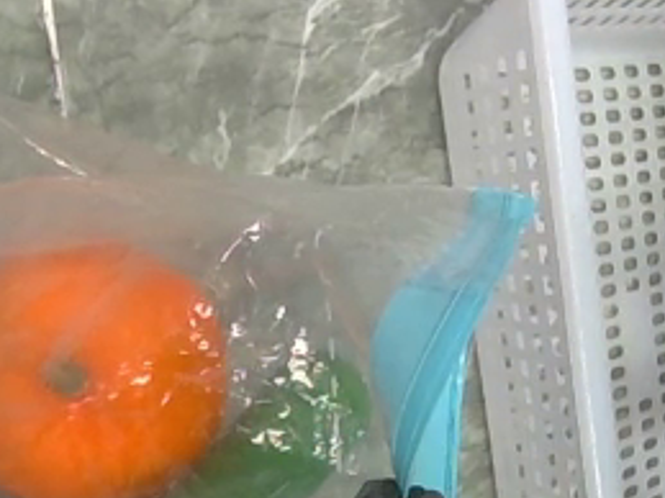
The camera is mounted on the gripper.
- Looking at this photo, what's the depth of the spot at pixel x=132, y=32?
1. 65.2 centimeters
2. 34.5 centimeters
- 2.
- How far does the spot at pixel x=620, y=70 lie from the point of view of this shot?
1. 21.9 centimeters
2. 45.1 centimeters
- 2.
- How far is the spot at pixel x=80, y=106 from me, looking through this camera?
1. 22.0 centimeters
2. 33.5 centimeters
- 2.
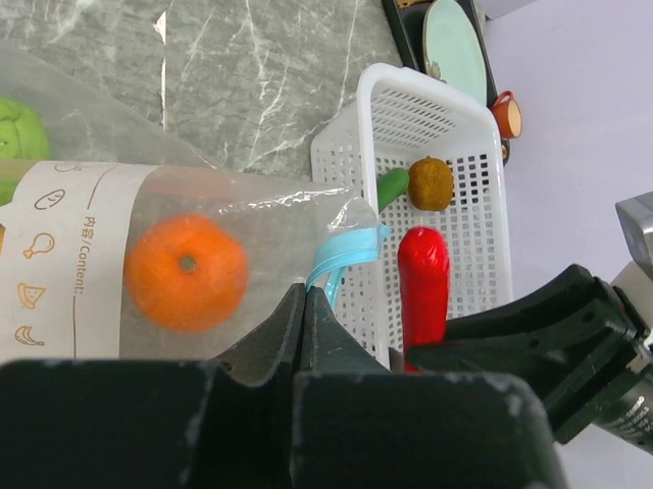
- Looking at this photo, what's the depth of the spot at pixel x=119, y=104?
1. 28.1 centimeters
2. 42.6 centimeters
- 1.
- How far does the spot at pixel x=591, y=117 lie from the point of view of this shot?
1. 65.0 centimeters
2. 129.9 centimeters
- 1.
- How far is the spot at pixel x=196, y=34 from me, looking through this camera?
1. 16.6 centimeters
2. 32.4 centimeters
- 2.
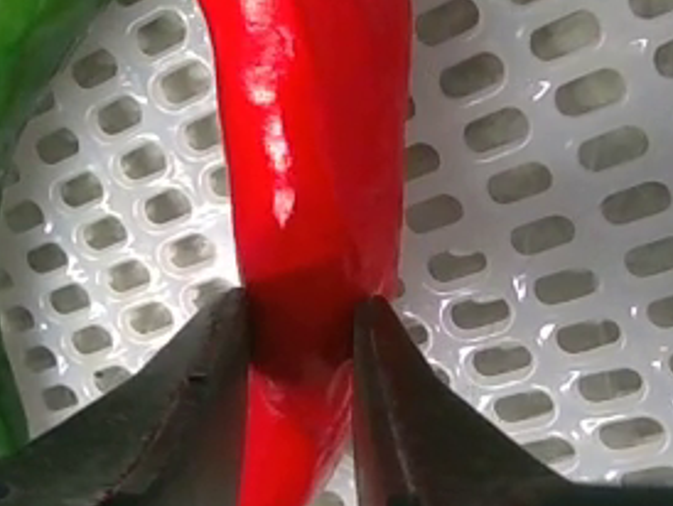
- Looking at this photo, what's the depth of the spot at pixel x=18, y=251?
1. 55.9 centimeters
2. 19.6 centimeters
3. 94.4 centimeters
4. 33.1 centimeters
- 2.
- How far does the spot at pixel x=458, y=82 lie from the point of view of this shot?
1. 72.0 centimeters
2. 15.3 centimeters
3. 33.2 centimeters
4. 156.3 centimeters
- 2.
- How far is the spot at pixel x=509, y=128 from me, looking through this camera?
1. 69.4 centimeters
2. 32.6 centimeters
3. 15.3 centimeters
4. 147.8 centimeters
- 3.
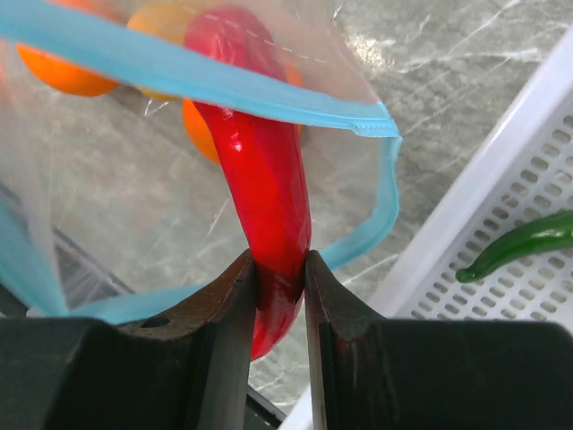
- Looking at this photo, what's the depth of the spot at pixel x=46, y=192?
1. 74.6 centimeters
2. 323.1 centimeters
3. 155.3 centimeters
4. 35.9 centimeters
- 4.
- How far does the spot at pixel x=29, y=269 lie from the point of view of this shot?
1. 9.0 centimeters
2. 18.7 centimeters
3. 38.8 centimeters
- 3.
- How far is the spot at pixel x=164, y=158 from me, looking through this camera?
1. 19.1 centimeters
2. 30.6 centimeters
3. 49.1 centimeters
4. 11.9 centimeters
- 2.
